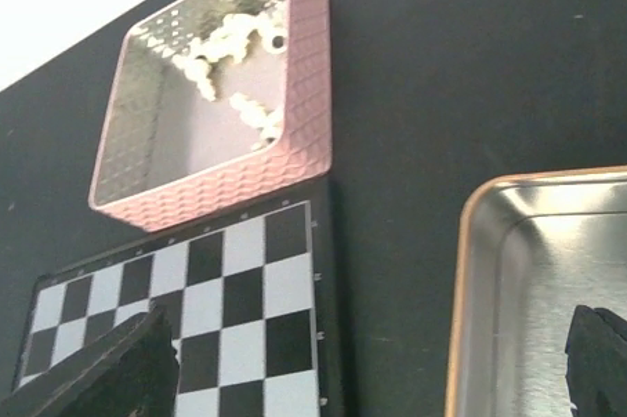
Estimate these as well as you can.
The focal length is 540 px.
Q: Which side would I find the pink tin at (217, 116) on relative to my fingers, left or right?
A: left
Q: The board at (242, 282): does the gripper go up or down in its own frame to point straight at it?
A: down
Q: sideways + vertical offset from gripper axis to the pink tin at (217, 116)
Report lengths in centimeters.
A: 11.5 centimeters to the left, 8.6 centimeters down
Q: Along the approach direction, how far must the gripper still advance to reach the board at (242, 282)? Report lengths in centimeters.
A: 18.2 centimeters
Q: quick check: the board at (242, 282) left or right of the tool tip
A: left
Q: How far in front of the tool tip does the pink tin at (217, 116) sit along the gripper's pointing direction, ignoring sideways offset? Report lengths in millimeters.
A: 317 millimeters
